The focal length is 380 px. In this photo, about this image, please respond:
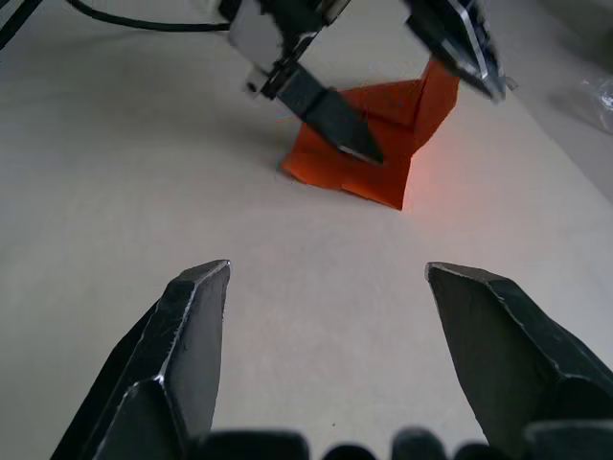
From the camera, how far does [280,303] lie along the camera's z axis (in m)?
0.167

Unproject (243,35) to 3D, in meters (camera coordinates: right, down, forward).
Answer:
(-0.027, -0.082, 0.159)

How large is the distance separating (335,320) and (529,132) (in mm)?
213

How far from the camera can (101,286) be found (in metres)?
0.158

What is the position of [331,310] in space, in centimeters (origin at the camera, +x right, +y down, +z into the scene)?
(1.1, 3.7, 16.7)

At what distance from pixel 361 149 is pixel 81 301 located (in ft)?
0.511

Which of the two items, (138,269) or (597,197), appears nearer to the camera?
(138,269)

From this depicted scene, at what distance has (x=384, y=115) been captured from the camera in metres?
0.239

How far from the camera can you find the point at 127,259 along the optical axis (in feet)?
0.551

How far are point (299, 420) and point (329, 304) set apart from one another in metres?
0.050

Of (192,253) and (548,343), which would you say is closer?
(548,343)

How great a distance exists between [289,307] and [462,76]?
12.1cm

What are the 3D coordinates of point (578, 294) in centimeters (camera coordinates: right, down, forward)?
(14.0, 3.5, 19.1)

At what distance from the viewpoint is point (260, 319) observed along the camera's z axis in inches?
6.38

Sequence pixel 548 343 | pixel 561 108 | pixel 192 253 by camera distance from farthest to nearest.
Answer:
1. pixel 561 108
2. pixel 192 253
3. pixel 548 343

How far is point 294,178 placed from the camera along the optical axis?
0.214 meters

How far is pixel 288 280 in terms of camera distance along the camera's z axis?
17.5cm

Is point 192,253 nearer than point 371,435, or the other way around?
point 371,435

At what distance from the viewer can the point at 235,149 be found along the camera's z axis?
220mm

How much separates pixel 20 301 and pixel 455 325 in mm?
162

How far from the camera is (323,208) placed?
0.203 m

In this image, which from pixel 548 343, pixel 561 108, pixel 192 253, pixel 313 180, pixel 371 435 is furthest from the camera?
pixel 561 108

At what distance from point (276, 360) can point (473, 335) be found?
0.092 meters
